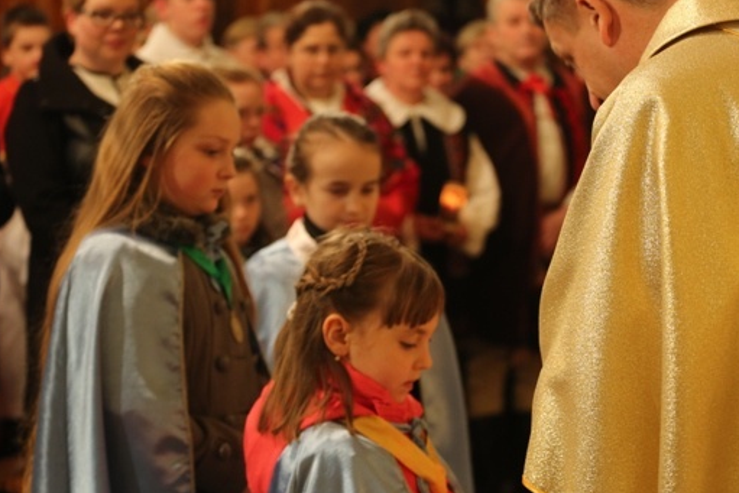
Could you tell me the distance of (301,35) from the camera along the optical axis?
9409 mm

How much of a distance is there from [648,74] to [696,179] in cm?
23

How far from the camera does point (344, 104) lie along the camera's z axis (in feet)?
31.2

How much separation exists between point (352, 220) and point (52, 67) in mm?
1883

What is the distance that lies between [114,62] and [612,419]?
14.5ft

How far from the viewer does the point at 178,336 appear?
17.7 feet

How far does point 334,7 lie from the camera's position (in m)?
9.74

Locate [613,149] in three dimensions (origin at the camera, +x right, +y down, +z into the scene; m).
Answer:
(0.39, -0.15, 3.79)

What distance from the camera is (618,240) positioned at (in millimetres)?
3717

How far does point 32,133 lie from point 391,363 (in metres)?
3.17

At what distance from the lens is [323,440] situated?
4461 millimetres

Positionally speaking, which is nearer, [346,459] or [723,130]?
[723,130]

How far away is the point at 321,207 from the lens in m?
6.22

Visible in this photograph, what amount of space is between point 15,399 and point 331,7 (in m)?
2.19

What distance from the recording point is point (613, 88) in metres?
4.20

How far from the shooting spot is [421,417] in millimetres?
5251

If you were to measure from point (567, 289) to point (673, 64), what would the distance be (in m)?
0.40

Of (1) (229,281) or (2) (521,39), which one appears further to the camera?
(2) (521,39)

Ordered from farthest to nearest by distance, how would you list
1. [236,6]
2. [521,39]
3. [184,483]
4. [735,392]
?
[236,6]
[521,39]
[184,483]
[735,392]

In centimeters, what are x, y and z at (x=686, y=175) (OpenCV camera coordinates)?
(49, -11, 368)

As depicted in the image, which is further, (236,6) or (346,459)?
(236,6)

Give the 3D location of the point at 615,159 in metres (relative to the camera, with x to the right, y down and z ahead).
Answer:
(0.39, -0.14, 3.78)

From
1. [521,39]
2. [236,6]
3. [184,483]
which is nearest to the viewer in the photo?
[184,483]
